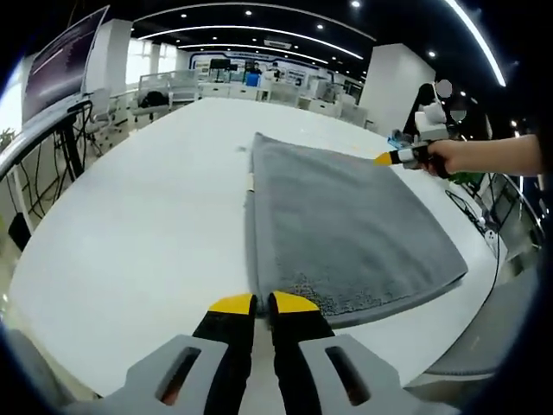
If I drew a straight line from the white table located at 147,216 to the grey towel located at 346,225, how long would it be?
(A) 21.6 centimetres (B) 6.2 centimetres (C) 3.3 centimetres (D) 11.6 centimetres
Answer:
(A) 21.6 centimetres
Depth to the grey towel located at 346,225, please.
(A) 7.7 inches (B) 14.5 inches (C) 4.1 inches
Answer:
(A) 7.7 inches
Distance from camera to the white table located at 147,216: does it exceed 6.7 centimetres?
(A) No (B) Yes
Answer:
(B) Yes
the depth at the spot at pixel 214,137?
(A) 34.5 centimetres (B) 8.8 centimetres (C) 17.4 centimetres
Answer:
(A) 34.5 centimetres
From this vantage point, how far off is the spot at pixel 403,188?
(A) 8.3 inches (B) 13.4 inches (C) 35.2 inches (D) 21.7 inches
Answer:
(B) 13.4 inches
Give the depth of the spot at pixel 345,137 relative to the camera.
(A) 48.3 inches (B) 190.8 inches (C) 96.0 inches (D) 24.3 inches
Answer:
(D) 24.3 inches
